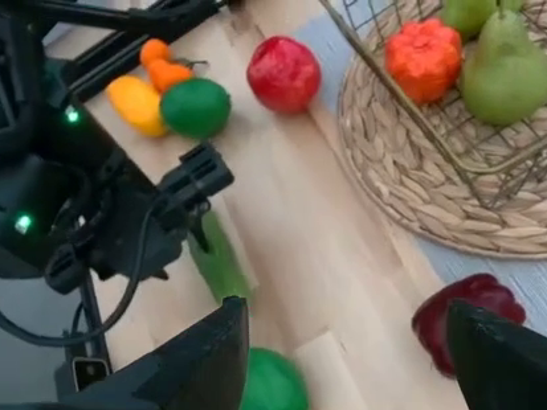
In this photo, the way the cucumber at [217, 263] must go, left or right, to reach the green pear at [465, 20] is right.
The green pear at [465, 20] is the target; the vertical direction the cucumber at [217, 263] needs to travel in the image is up.
